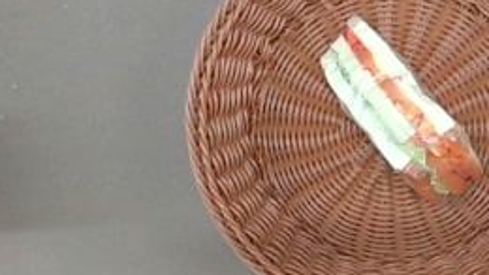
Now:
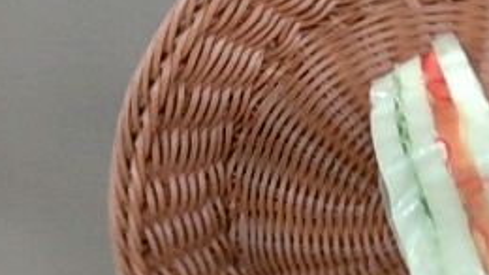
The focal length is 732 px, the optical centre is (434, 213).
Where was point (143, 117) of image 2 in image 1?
[199, 113]
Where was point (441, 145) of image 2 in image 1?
[366, 71]
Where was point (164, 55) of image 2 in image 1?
[201, 74]
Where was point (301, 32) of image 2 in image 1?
[271, 43]
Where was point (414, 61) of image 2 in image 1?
[340, 37]
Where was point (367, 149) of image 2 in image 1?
[329, 98]
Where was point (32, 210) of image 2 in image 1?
[137, 209]
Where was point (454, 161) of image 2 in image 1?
[375, 75]
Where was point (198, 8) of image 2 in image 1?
[212, 42]
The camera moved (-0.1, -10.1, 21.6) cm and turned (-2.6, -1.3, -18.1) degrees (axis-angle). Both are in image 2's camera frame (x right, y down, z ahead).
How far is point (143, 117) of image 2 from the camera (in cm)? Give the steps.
In image 1: (199, 113)
Lens distortion: small
Corrected for the turn = (199, 113) rotated by (2.6, 1.3, 18.1) degrees = (263, 14)
Disparity in x = 263 − 143 = 120 px
Pixels from centre = 263 − 434 = -171 px
Depth = (focal length × move right − pixels from centre × move ahead) / disparity = (732 × (-0.1) − (-171) × 21.6) / 120 = (-73.2 − (-3693.6)) / 120 = 3620.4 / 120 = 30.2 cm
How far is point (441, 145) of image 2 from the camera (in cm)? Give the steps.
In image 1: (366, 71)
Lens distortion: small
Corrected for the turn = (366, 71) rotated by (2.6, 1.3, 18.1) degrees = (435, 25)
Disparity in y = 25 − 145 = -120 px
Pixels from centre = 25 − 213 = -188 px
Depth = (focal length × move down − pixels from centre × move ahead) / disparity = (732 × (-10.1) − (-188) × 21.6) / (-120) = (-7393.2 − (-4060.8)) / (-120) = -3332.4 / (-120) = 27.8 cm
